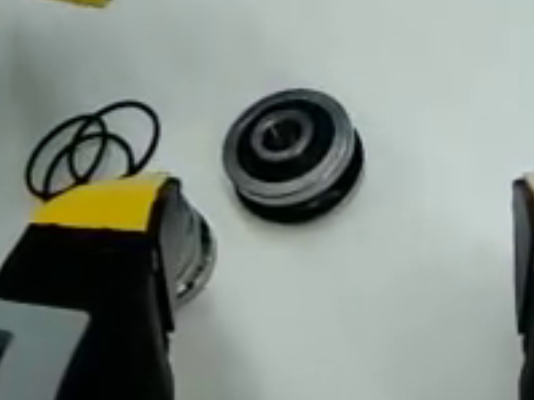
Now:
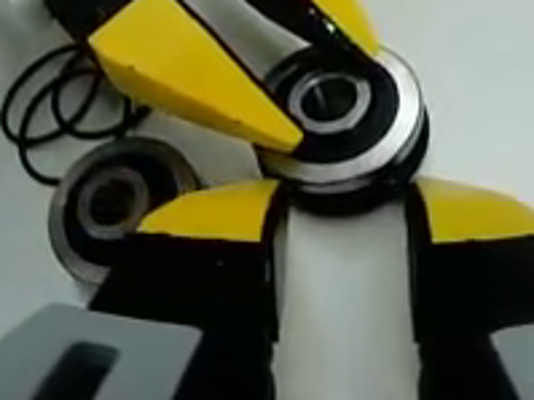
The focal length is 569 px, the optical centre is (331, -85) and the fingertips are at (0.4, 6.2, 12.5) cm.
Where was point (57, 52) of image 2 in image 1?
[72, 120]
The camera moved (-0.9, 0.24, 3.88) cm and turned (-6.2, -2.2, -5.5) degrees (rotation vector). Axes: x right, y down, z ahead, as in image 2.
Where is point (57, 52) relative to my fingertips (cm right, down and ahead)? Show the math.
In image 1: (72, 120)
Lens distortion: too large to triangulate
Depth by eye ≈ 18.5 cm
Right of the camera ≈ -9.9 cm
Down from the camera ≈ 5.0 cm
From the fingertips = (right, down, depth) - fingertips = (-9.9, 5.0, 18.5) - (0.4, 6.2, 12.5) = (-10.3, -1.2, 6.0) cm
Between the fingers? no
